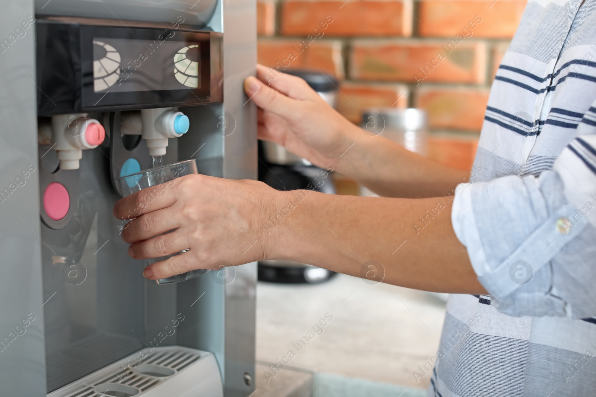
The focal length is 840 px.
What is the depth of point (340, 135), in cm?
112.6
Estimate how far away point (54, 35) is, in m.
0.719
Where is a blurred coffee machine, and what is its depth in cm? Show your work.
Location: (296, 178)
Endpoints: (285, 282), (307, 71)
Span in the image = √((307 - 285)² + (282 - 71)²) = 212 px
True span ≈ 38.1 cm
Distance from the camera = focal length · true span / span in the image = 840 · 38.1 / 212 = 151.0 cm
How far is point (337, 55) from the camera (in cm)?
181.4
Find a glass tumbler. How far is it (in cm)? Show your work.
Location: (161, 185)
Endpoints: (154, 169), (180, 281)
Span in the image = √((180 - 154)² + (281 - 169)²) = 115 px
True span ≈ 11.7 cm
Distance from the camera = focal length · true span / span in the image = 840 · 11.7 / 115 = 85.5 cm
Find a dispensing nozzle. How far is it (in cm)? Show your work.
Location: (74, 137)
Endpoints: (58, 159), (89, 118)
Span in the image = √((89 - 58)² + (159 - 118)²) = 51 px
True span ≈ 4.8 cm
Distance from the camera = focal length · true span / span in the image = 840 · 4.8 / 51 = 79.1 cm
